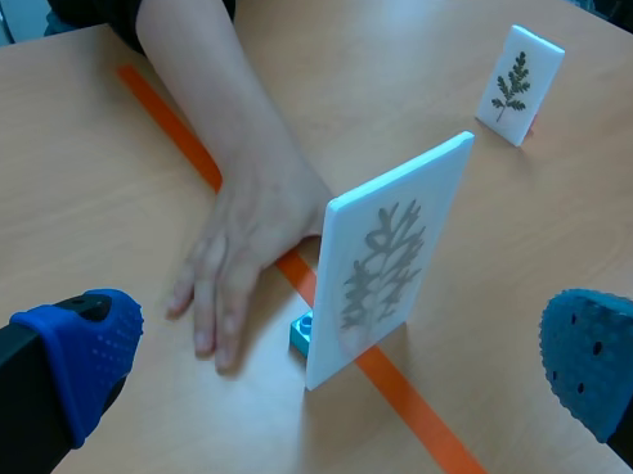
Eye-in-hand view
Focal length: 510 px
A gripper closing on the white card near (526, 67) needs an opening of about 2 inches.
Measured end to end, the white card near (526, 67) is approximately 3 inches.
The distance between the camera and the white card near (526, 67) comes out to 17 inches.
